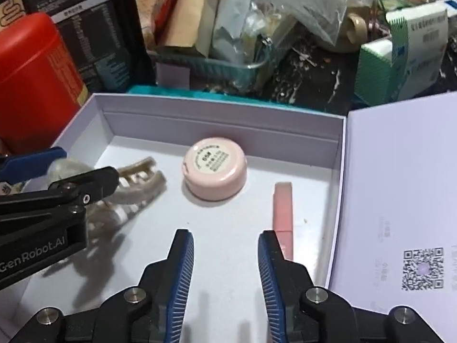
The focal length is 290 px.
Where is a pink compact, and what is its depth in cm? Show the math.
Location: (213, 163)
Edge pixels: (182, 169), (246, 169)
Span in the image = 246 - 182 = 64 px
True span: about 4.9 cm
Distance = focal length * true span / span in the image = 290 * 4.9 / 64 = 22.2 cm
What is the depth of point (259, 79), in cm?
29.8
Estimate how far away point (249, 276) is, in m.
0.186
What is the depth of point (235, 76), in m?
0.301
